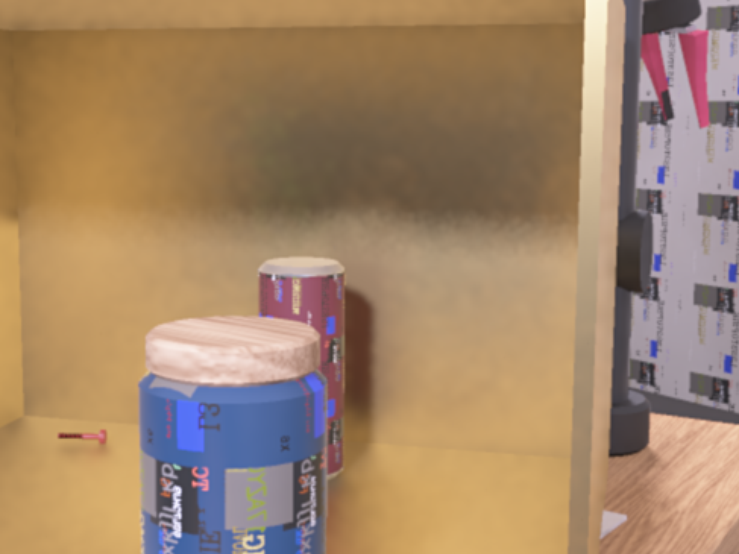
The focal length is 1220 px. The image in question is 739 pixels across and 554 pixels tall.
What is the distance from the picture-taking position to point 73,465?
77.7 centimetres

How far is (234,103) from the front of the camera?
82.6 centimetres

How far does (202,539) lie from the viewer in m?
0.448

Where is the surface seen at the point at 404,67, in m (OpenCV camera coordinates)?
(0.023, -0.137, 0.798)

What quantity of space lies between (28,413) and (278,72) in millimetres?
316

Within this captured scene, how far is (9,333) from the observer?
34.25 inches

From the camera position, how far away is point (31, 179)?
2.847 feet

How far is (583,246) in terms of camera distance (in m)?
0.482

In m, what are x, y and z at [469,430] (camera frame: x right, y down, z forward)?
(0.067, 0.103, 0.822)

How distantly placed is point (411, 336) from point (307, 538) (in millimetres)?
366

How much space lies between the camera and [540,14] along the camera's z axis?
69.0cm

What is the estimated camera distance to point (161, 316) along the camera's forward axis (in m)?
0.860

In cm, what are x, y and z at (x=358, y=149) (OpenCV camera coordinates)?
(-0.7, -8.5, 81.2)

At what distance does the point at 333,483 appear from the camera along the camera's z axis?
2.456 ft
